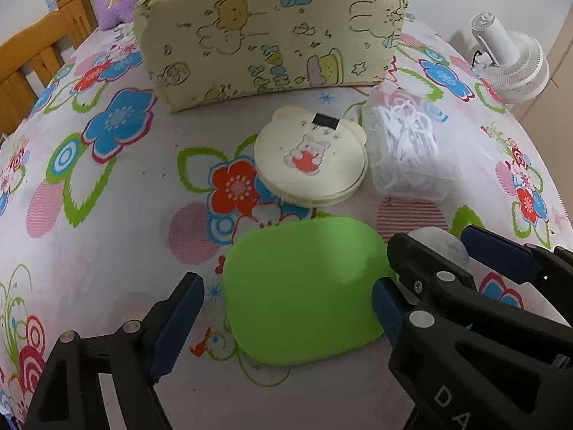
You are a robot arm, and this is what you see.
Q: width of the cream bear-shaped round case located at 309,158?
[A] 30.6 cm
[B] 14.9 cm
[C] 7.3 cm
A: C
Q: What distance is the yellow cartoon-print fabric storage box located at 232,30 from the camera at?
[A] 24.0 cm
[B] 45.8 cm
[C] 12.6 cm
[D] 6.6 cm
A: C
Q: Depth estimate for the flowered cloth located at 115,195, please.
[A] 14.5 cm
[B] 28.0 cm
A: A
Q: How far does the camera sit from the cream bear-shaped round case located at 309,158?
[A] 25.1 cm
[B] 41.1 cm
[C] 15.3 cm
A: C
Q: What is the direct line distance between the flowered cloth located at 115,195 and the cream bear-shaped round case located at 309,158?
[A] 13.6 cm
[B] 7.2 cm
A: A
